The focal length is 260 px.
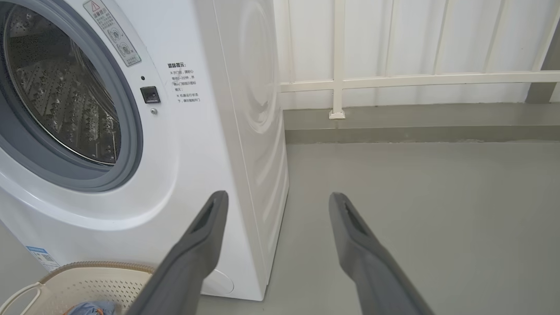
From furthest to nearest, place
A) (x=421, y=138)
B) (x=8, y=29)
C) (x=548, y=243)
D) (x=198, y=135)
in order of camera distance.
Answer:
(x=421, y=138) → (x=548, y=243) → (x=8, y=29) → (x=198, y=135)

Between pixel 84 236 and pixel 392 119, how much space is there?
1084 mm

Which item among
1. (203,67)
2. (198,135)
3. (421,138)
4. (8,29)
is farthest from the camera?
(421,138)

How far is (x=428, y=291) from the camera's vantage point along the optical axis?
0.526m

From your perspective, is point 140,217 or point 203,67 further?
point 140,217

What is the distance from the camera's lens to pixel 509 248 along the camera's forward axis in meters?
0.589

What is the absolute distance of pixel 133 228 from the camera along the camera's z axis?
453mm

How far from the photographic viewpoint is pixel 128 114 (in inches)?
13.53

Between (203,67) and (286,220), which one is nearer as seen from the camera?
(203,67)

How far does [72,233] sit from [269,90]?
19.61 inches

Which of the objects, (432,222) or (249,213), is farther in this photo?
(432,222)

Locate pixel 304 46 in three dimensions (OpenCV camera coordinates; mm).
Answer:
(98, -451, 1046)

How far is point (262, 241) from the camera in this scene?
512mm

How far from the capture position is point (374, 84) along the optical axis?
1.038 meters

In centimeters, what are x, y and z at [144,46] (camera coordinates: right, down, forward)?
(-15.8, -13.0, 29.2)

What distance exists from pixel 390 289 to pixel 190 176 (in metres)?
0.339

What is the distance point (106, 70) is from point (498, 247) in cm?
83.7

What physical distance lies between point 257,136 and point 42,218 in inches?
18.17

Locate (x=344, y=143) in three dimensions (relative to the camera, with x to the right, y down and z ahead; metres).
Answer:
(0.266, -0.059, 1.086)

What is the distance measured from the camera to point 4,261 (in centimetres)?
69.3

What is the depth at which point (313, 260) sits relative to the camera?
618mm

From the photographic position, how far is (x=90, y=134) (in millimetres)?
555

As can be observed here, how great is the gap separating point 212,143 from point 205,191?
0.277 ft
